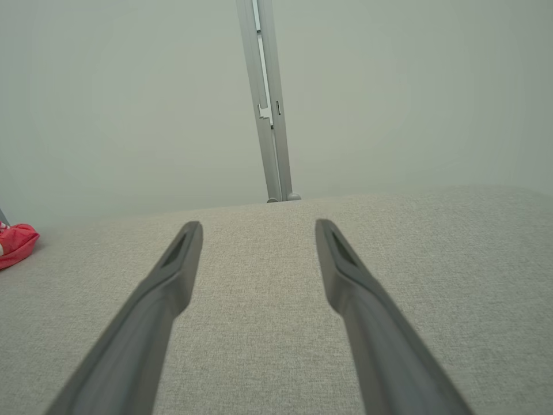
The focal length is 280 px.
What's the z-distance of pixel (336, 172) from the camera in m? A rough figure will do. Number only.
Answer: 0.81
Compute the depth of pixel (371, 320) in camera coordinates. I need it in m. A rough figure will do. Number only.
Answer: 0.07
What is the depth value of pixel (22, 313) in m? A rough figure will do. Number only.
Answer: 0.31
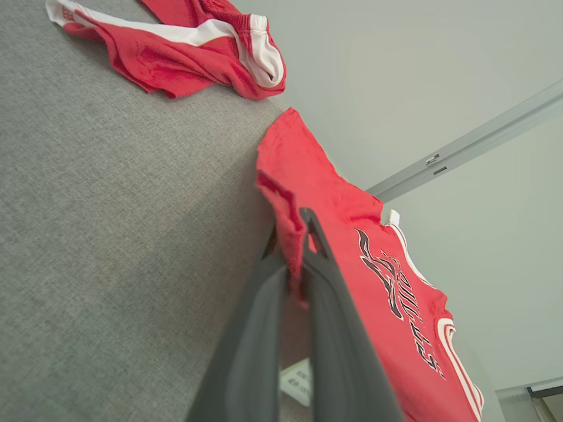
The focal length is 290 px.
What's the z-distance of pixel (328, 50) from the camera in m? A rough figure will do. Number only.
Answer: 0.66
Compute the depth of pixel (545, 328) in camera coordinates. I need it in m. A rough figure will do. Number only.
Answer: 0.93
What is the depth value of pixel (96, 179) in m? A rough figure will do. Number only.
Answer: 0.15
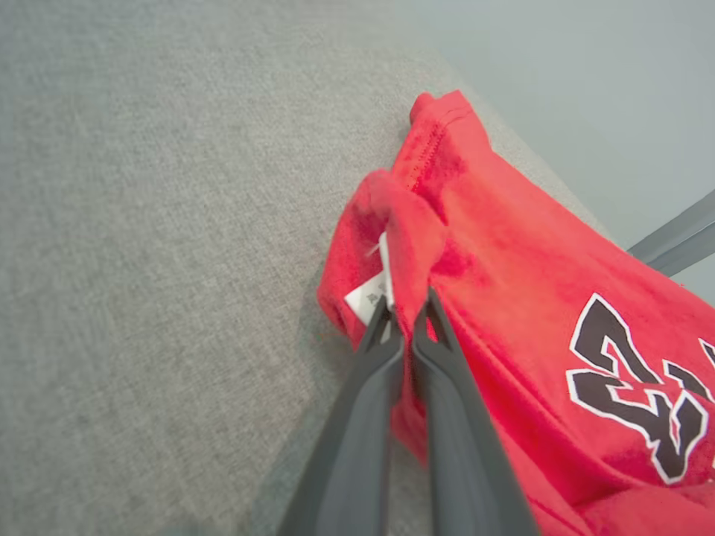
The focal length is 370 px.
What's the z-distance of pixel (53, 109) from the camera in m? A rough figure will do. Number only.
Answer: 0.17
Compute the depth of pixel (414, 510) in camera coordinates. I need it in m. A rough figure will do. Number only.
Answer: 0.12
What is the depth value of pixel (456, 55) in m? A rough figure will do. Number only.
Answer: 0.65
